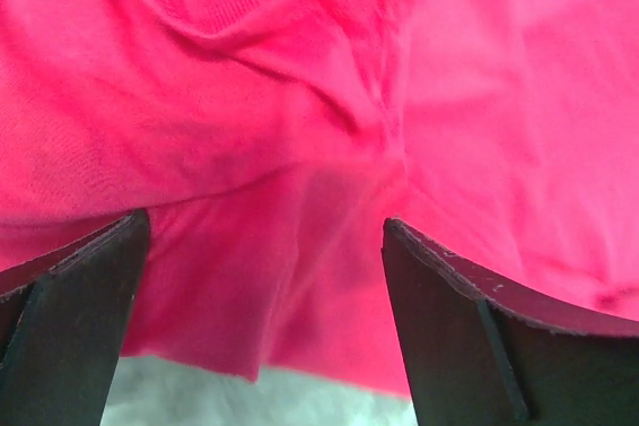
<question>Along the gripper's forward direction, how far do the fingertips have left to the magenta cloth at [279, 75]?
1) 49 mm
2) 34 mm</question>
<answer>1) 49 mm</answer>
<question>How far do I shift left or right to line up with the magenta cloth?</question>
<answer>right 5 mm</answer>
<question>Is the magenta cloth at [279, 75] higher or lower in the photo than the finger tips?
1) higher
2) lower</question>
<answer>1) higher</answer>
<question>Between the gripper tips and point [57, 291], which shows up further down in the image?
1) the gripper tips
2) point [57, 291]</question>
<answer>2) point [57, 291]</answer>
